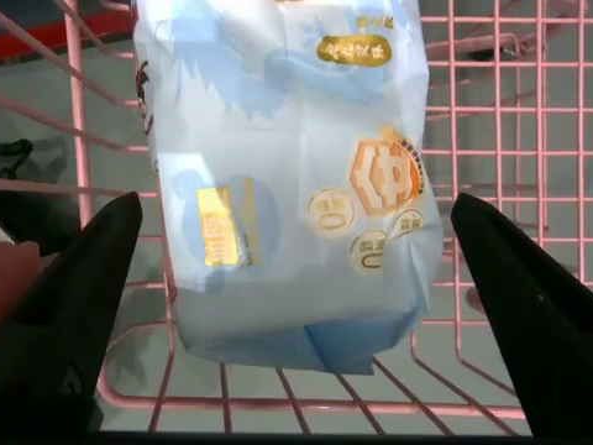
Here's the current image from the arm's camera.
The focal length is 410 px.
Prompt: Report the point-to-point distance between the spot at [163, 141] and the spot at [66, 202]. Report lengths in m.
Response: 0.791 metres

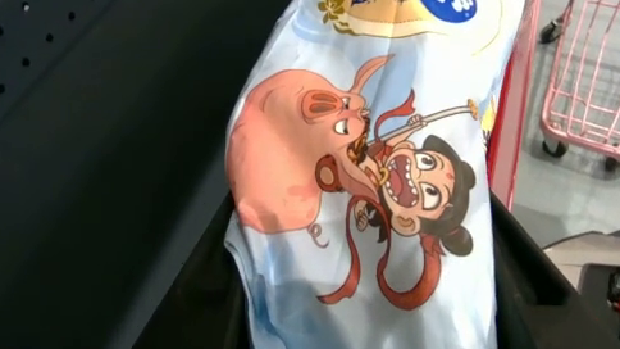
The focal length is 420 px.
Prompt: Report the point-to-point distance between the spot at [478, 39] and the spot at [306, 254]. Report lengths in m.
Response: 0.067 metres

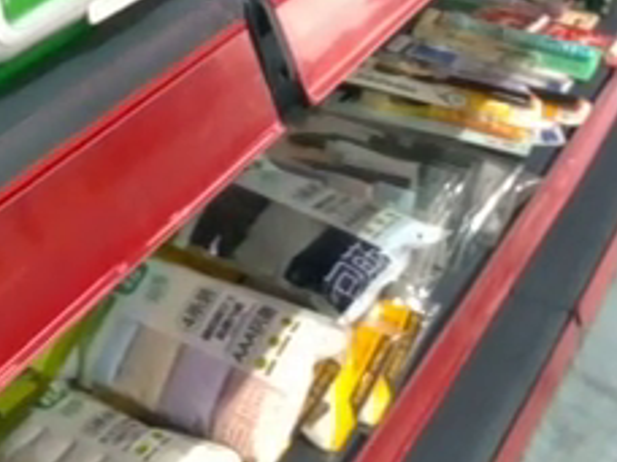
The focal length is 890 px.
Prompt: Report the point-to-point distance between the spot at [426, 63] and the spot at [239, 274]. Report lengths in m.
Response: 0.526 metres

